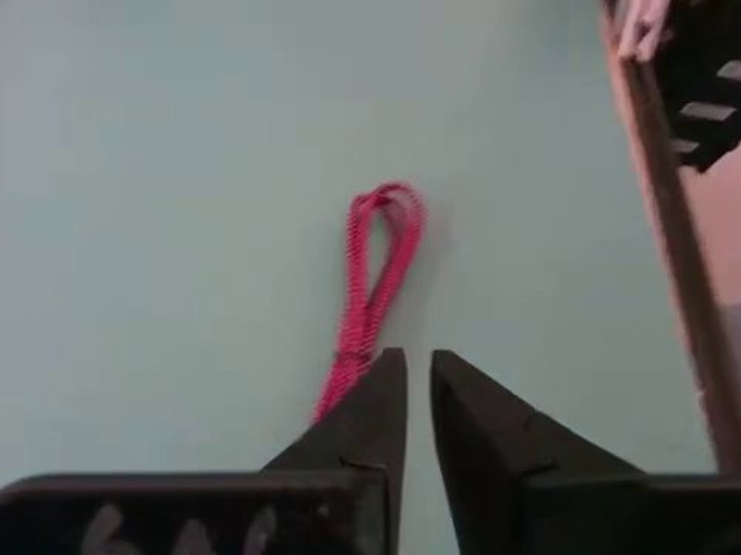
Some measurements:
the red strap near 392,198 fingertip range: 5 inches.
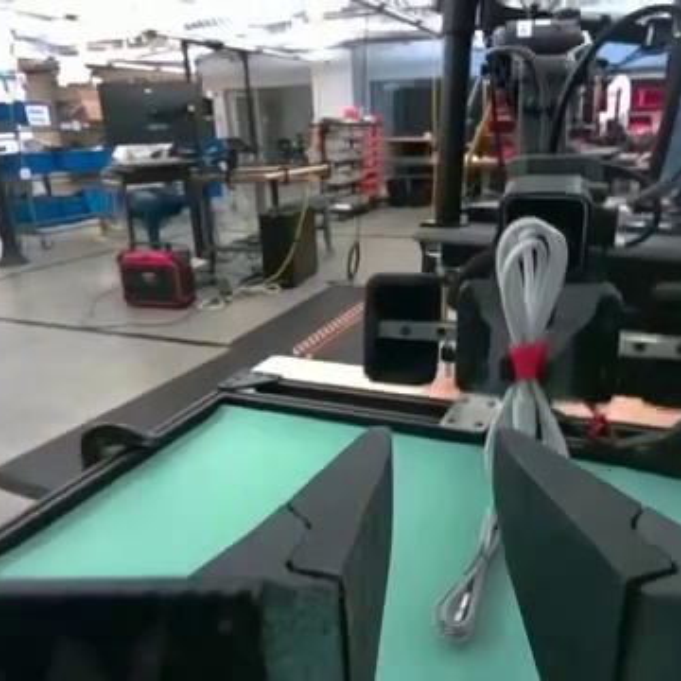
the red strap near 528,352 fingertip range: 6 inches.
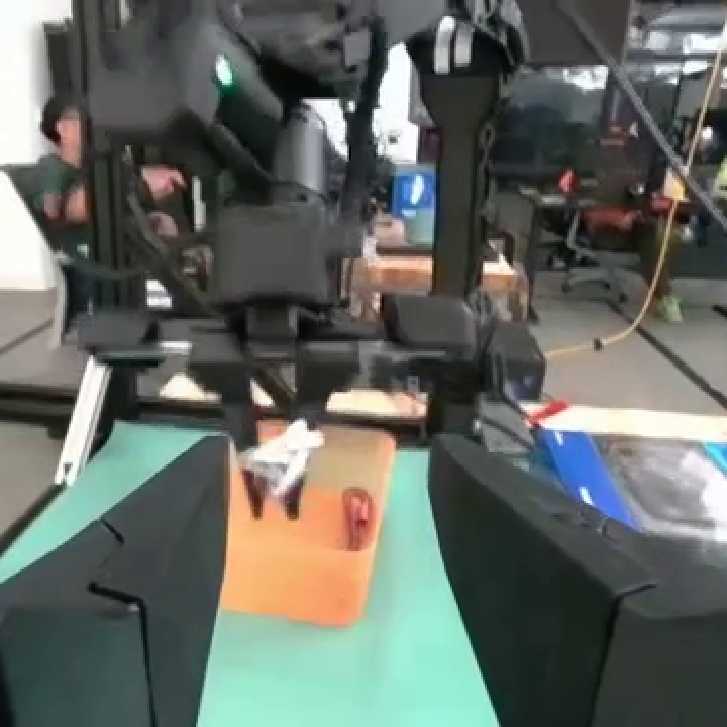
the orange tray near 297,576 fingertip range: 14 inches.
